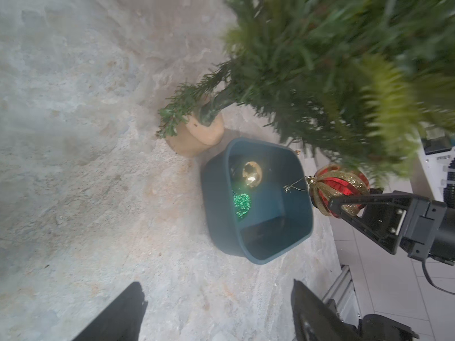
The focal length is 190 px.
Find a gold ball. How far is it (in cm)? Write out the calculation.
Position in the image: (251, 173)
Edge pixels: (252, 161), (252, 187)
Apparent size = 187 - 161 = 26 px
Physical size ≈ 3.9 cm
Depth = focal length · physical size / apparent size = 190 · 3.9 / 26 = 28.5 cm
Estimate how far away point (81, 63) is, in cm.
20.5
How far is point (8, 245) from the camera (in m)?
0.143
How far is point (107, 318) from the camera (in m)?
0.067
